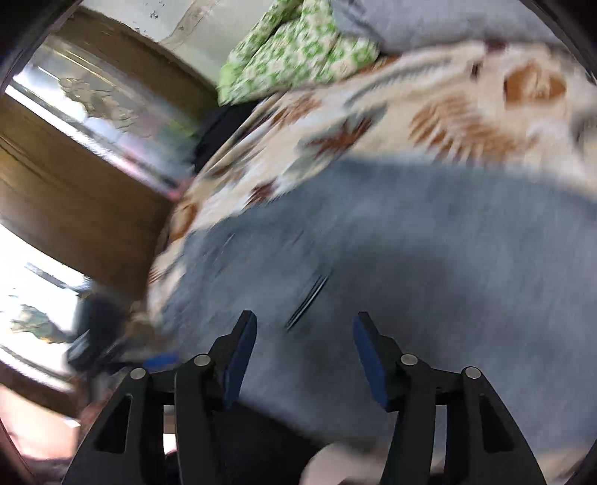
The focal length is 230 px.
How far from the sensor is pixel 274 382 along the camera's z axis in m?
0.171

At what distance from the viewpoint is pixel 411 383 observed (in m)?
0.062

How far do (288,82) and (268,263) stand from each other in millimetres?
459

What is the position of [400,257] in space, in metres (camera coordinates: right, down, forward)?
(0.064, 0.002, 0.141)

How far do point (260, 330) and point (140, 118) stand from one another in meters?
0.964

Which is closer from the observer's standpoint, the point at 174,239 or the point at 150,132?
the point at 174,239

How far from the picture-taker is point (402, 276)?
0.445 ft

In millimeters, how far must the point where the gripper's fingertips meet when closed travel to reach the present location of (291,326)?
58

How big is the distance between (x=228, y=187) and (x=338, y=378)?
0.401 meters

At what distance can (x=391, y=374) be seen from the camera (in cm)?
7.0

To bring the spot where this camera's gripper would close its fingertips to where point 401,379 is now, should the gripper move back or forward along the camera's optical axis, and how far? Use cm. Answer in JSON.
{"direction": "back", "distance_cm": 6.1}

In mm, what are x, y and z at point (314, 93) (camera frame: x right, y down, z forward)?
(25, -339, 396)

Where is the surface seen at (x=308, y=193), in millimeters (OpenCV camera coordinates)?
(6, -65, 236)

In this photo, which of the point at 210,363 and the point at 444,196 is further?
the point at 444,196

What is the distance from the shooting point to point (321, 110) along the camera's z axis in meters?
0.353

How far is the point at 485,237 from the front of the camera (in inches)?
4.11

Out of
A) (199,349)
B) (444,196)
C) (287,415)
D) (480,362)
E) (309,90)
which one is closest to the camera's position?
(480,362)

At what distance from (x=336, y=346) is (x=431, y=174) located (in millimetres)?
144

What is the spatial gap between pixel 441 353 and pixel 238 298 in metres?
0.184

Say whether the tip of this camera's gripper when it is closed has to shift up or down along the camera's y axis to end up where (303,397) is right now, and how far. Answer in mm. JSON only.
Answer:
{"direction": "down", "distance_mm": 73}

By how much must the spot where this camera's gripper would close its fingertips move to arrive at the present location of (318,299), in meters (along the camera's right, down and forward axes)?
(0.011, -0.002, 0.049)

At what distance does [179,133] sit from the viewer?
0.770 m

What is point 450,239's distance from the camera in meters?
0.120

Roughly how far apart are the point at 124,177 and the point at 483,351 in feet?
3.250

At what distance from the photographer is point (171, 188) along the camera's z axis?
780mm

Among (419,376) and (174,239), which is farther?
(174,239)

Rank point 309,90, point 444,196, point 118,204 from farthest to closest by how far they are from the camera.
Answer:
1. point 118,204
2. point 309,90
3. point 444,196
